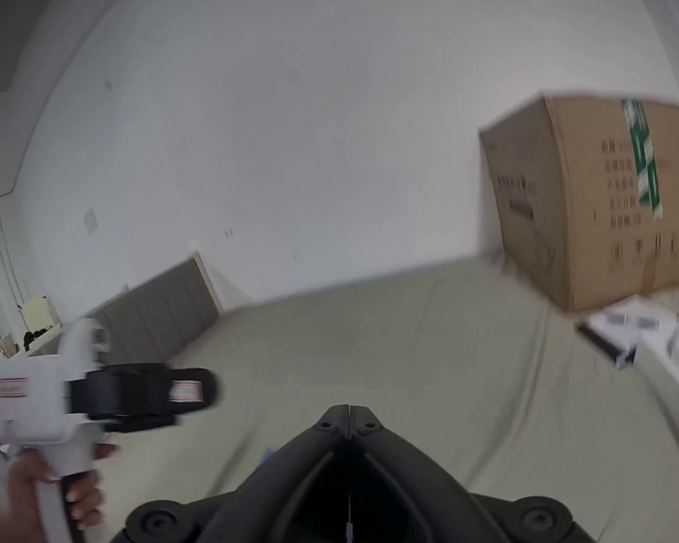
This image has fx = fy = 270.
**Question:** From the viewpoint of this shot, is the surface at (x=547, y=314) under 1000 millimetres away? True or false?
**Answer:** true

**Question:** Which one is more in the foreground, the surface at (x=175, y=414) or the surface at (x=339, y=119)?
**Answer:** surface at (x=175, y=414)

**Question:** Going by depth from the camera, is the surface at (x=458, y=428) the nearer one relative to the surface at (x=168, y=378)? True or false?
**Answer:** false

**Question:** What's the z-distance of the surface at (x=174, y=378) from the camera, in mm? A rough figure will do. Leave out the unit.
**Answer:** 177

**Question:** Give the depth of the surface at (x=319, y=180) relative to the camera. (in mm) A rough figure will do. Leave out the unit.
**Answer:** 1168

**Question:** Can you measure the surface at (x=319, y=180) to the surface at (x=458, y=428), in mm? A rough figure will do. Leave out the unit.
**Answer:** 1070

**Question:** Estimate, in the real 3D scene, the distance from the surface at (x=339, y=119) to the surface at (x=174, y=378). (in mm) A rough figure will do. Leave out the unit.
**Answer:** 1148

